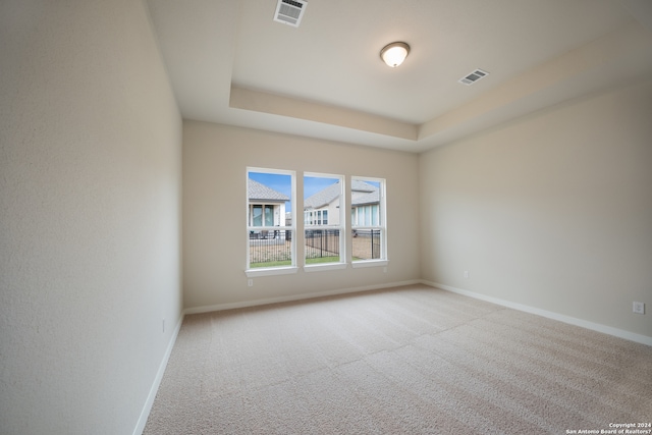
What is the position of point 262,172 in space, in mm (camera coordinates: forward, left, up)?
(4141, 1048, 738)

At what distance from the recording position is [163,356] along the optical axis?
223 cm

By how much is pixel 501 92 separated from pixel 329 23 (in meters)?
2.49

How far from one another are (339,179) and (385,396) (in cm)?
349

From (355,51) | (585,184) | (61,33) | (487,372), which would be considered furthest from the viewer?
(585,184)

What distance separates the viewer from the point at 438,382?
205 cm

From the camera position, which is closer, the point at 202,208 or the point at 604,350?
the point at 604,350

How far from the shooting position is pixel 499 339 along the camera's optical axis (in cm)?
277

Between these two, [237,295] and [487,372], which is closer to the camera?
[487,372]

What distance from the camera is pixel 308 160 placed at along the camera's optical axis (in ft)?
14.3

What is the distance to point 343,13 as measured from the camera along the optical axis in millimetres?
2152

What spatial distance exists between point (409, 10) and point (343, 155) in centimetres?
263

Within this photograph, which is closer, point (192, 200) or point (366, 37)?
point (366, 37)

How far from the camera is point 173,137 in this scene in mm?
2877

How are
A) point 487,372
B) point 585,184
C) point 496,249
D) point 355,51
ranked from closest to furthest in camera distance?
point 487,372 → point 355,51 → point 585,184 → point 496,249

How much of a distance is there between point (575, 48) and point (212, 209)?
470 centimetres

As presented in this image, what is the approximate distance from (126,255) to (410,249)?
4821mm

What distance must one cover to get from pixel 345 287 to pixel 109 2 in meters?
4.33

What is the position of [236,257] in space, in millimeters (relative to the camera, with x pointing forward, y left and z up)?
(3846, 1362, -607)

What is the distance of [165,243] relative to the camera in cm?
240

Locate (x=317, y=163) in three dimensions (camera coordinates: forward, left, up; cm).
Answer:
(441, 15, 95)

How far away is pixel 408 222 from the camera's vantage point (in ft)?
17.3

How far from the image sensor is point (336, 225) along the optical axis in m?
4.66
